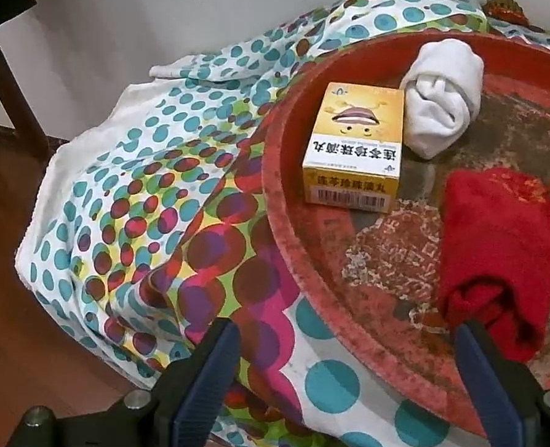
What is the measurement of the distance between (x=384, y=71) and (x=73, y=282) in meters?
0.373

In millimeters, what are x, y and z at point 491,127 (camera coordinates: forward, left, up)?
(239, -158, 72)

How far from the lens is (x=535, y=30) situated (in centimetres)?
34.6

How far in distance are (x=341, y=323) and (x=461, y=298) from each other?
45 mm

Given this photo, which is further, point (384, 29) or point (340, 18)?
point (340, 18)

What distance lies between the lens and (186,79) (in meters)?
0.591

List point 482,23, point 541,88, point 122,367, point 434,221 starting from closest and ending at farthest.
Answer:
1. point 434,221
2. point 541,88
3. point 482,23
4. point 122,367

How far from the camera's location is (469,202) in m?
0.157

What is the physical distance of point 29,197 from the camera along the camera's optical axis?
0.930 metres

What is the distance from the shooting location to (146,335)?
1.063 feet

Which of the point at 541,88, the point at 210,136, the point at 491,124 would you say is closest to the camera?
the point at 491,124

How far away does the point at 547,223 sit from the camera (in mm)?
134

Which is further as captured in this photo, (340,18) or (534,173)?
(340,18)

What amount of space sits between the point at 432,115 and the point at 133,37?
71.7 centimetres

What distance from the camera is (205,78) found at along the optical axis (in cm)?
57.2

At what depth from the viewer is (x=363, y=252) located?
0.189m

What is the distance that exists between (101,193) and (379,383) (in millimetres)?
362

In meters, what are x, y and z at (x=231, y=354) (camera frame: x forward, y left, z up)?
(0.104, 0.013, -0.038)

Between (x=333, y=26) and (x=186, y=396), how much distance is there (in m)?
0.387

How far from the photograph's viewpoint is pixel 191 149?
41.8 centimetres

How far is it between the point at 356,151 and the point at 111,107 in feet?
3.024

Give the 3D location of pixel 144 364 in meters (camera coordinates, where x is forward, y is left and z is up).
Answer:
(0.349, 0.137, -0.140)

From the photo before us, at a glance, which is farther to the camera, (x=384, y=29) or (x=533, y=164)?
(x=384, y=29)
